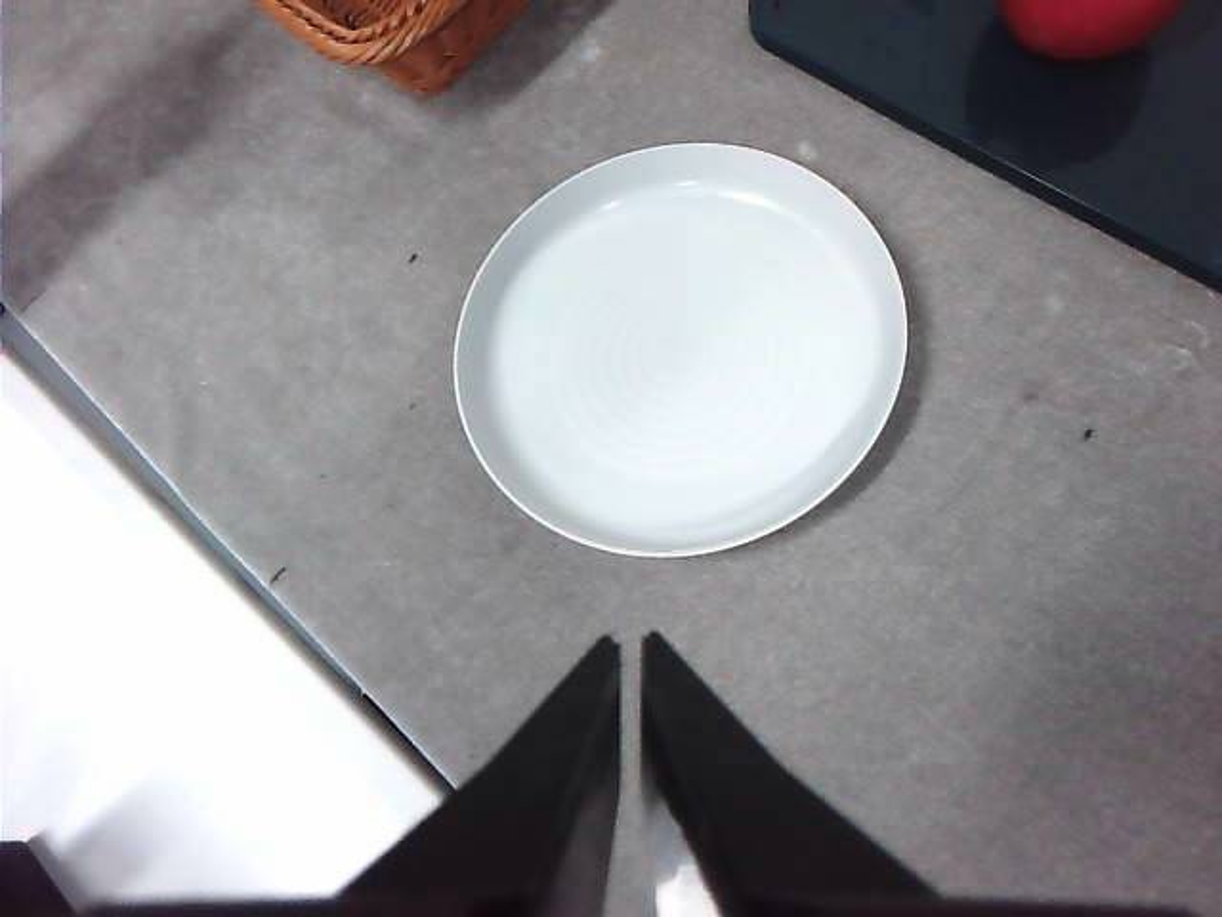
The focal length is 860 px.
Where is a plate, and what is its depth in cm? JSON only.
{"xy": [680, 344], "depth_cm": 36.5}
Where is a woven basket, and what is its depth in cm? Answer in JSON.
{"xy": [422, 42], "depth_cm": 40.2}
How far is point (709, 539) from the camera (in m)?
0.33
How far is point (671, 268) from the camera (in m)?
0.38
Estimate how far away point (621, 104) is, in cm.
41.7
